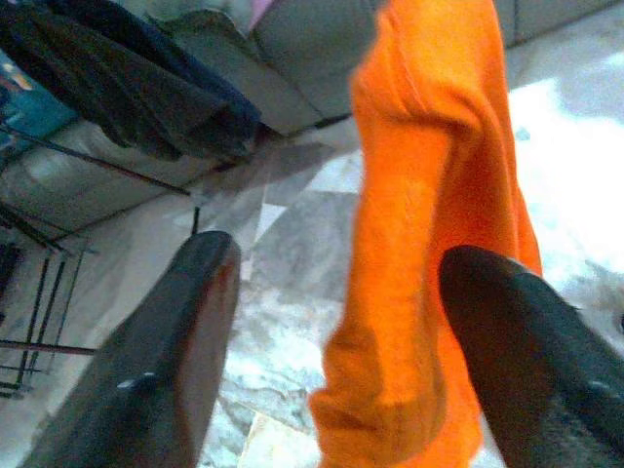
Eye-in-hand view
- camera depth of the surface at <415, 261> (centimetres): 9.2
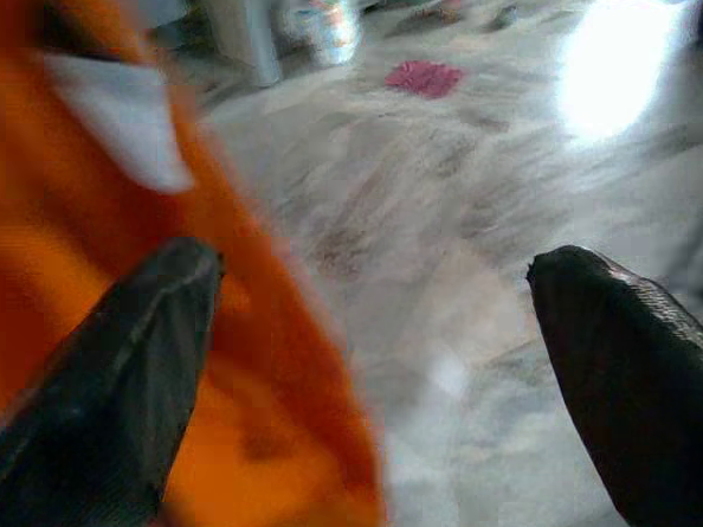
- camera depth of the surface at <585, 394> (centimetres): 8.2
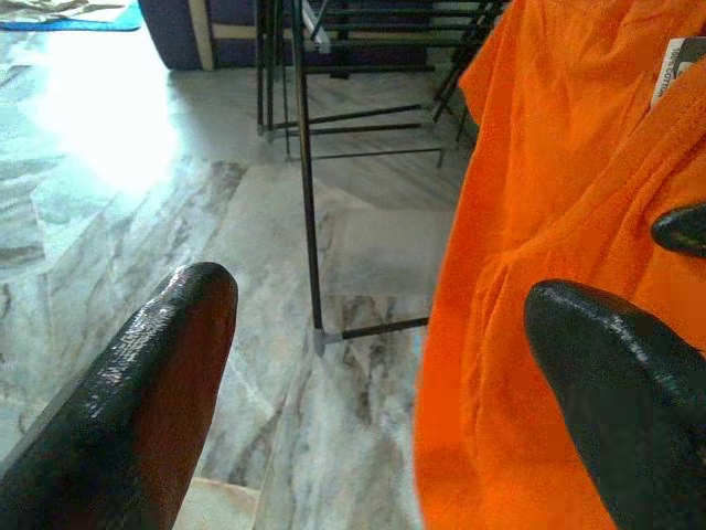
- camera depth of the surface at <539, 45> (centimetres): 30.9
